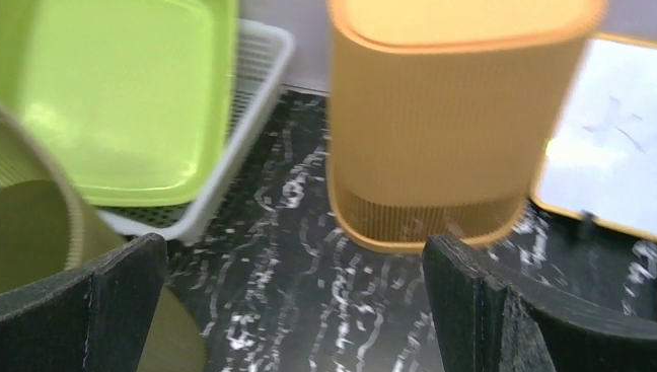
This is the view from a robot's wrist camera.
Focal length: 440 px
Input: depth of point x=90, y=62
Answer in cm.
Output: 58.9
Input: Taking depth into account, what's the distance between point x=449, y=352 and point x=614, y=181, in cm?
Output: 48.9
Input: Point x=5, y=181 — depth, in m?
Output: 0.394
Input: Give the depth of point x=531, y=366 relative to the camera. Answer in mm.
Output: 80
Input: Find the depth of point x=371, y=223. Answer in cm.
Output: 51.1
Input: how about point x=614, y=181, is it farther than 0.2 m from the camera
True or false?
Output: true
